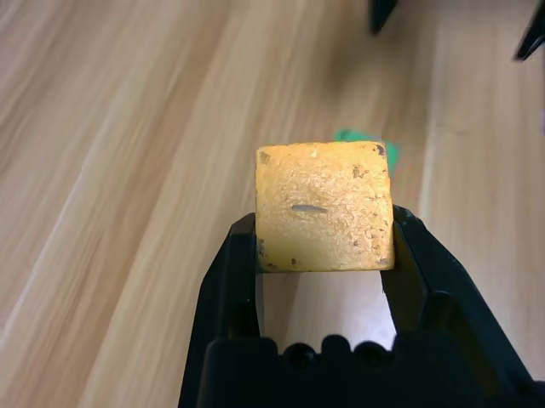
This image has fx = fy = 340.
depth of pixel (388,94): 30.8 cm
depth of pixel (106,157): 32.0 cm
depth of pixel (309,369): 5.8 cm
depth of the yellow block seen at (325,206): 10.8 cm
depth of pixel (50,234): 29.7 cm
depth of pixel (467,263): 24.9 cm
depth gap pixel (367,304) vs pixel (309,394): 19.1 cm
